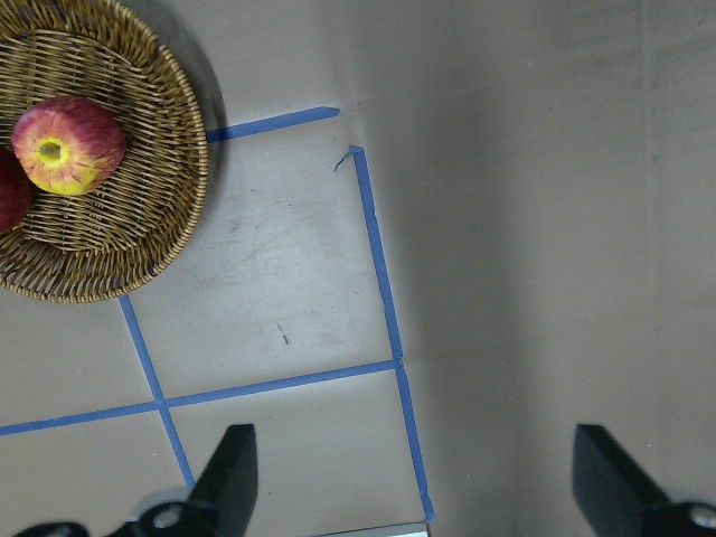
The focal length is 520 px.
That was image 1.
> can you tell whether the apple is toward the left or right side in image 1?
left
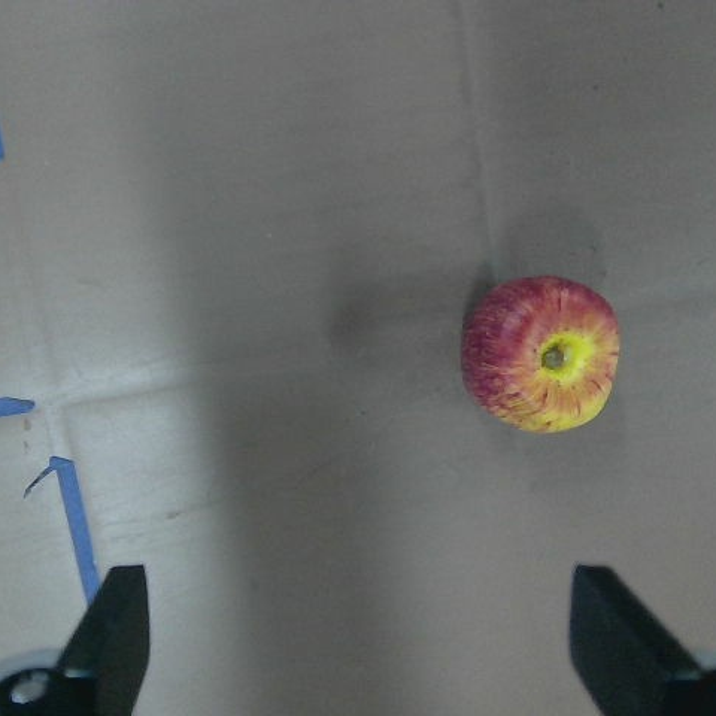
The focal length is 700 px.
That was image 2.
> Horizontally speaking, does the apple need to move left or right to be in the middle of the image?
left
